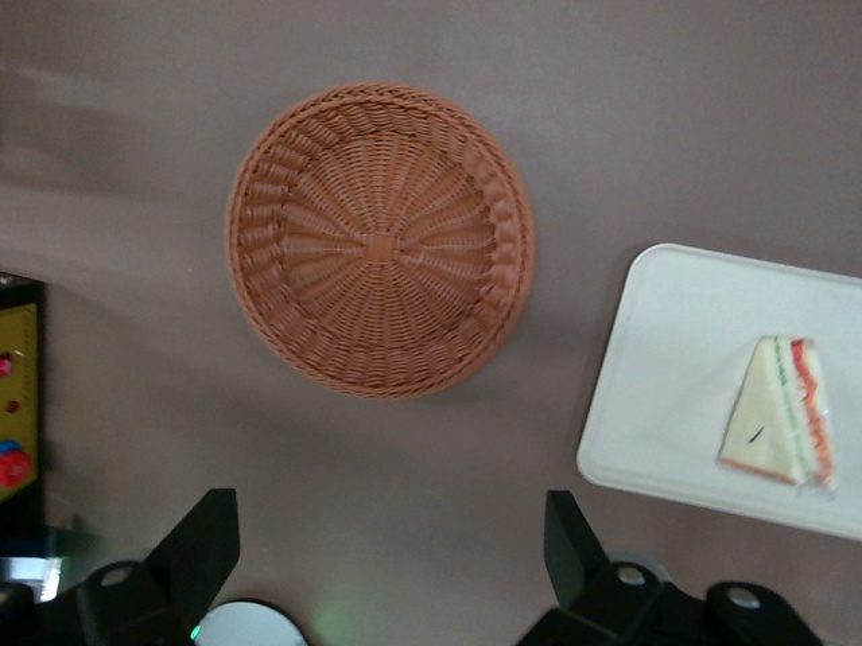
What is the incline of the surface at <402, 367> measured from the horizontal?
about 47 deg

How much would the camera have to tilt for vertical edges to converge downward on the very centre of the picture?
about 15 deg

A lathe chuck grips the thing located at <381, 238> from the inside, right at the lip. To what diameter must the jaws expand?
about 11 inches

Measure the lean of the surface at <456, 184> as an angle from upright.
about 84 deg

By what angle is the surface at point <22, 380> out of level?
about 89 deg

